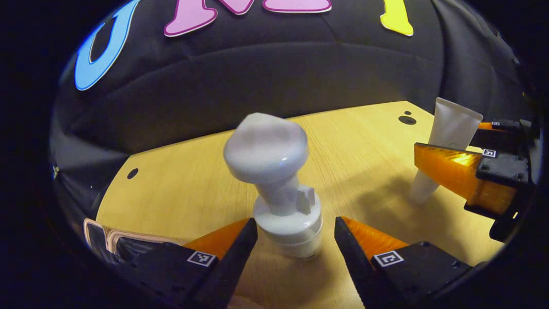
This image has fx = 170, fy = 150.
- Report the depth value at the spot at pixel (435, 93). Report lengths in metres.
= 0.388
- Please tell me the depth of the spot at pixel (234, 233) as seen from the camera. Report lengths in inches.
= 4.5
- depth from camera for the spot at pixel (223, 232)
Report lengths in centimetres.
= 11.4
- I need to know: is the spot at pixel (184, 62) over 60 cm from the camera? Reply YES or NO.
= NO
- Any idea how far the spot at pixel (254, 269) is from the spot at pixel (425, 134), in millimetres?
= 474
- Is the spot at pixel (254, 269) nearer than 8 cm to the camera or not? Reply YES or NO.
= NO
